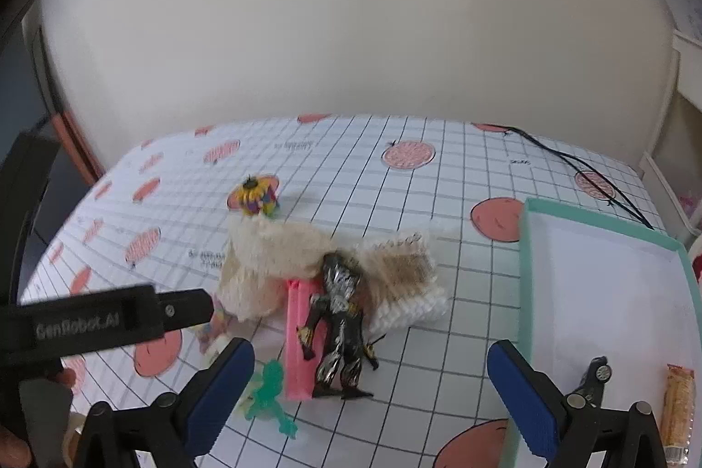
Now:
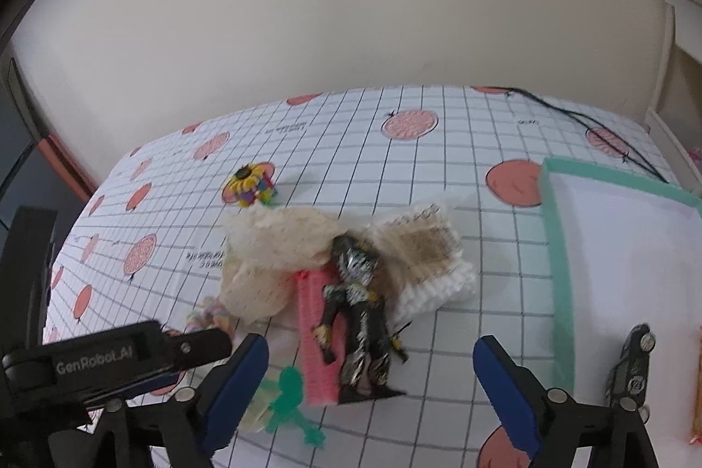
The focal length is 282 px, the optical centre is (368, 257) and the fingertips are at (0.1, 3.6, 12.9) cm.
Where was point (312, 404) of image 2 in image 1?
[289, 397]
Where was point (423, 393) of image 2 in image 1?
[389, 398]
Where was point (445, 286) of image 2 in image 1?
[417, 306]
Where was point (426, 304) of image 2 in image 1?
[399, 320]
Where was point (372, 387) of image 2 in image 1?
[343, 387]
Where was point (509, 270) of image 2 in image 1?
[479, 298]
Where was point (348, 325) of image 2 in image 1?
[328, 329]
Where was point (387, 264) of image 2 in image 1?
[369, 282]
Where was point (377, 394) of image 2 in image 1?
[347, 394]
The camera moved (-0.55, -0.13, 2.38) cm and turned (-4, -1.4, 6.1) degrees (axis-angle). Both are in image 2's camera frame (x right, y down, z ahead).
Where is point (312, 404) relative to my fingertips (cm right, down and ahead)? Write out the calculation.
Same point in image 1: (289, 397)
Lens distortion: too large to triangulate
Estimated depth: about 13.7 cm
Right of the camera: about -3.1 cm
Down from the camera: about 8.0 cm
From the fingertips = (right, down, depth) - fingertips = (-3.1, 8.0, 13.7) - (0.1, 3.6, 12.9) = (-3.2, 4.4, 0.8) cm
Between the fingers? no
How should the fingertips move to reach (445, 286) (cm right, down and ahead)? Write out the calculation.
Same point in image 1: (417, 306)
Lens distortion: too large to triangulate
Estimated depth: about 15.4 cm
Right of the camera = (x - centre x) * depth / focal length = (445 - 368) * 15.4 / 282 = 4.2 cm
Down from the camera = (y - centre y) * depth / focal length = (286 - 257) * 15.4 / 282 = 1.6 cm
From the fingertips = (right, down, depth) - fingertips = (4.2, 1.6, 15.4) - (0.1, 3.6, 12.9) = (4.1, -2.0, 2.5) cm
Between the fingers? no
